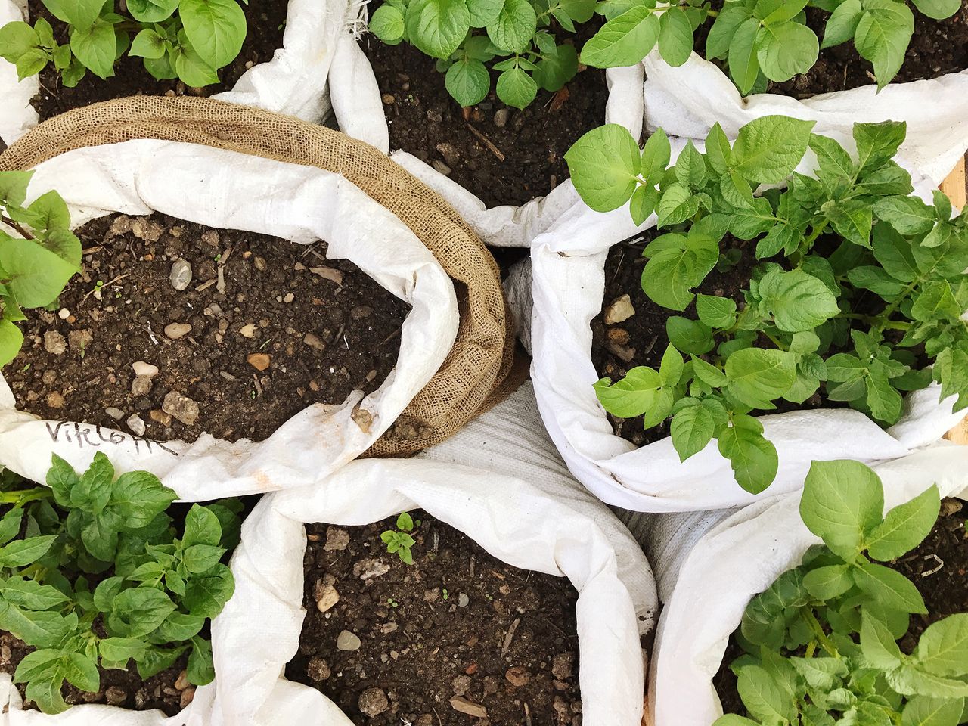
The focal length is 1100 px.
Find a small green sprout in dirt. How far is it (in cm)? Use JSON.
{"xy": [401, 538], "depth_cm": 115.8}
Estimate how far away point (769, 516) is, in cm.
107.4
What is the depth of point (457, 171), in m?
1.243
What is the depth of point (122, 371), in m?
1.179
